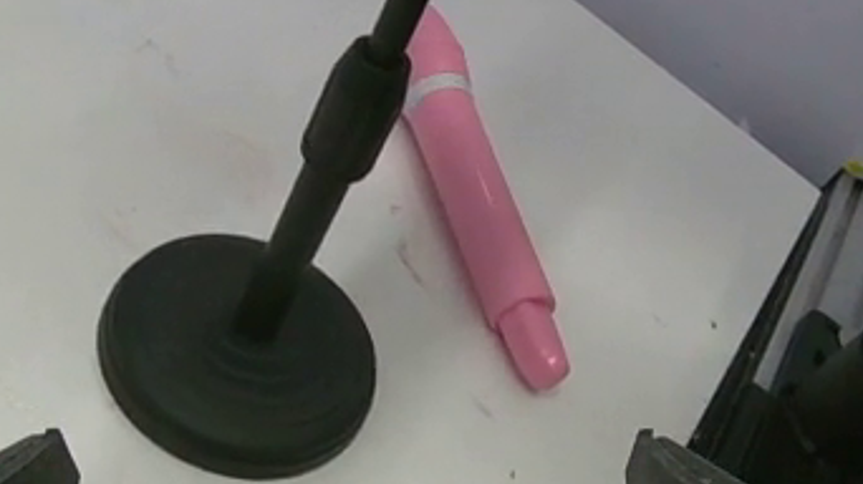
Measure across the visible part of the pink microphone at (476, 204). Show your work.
True size ≈ 3.6 cm
Opposite edges: (440, 218), (511, 191)
Size in the image = sqrt((511 - 440)^2 + (218 - 191)^2) = 76 px
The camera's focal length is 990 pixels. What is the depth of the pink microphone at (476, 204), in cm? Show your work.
Distance = focal length * true size / size in the image = 990 * 3.6 / 76 = 46.9 cm
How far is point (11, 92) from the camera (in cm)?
42.9
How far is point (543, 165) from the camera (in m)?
0.568
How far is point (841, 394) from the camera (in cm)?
46.3
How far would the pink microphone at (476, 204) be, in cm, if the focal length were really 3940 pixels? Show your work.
Distance = focal length * true size / size in the image = 3940 * 3.6 / 76 = 186.6 cm
